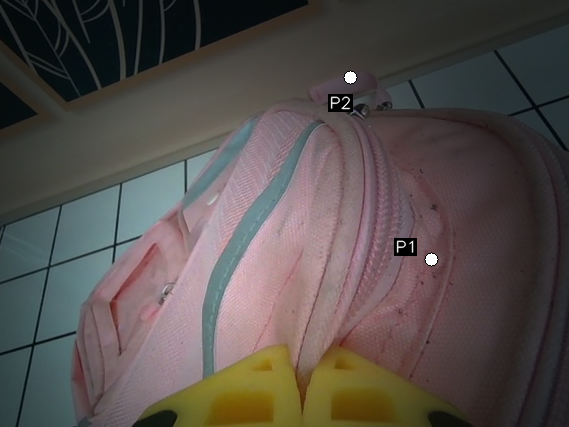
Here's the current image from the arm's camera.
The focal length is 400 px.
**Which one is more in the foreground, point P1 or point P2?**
Point P1.

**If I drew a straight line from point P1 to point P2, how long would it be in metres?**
0.429 metres.

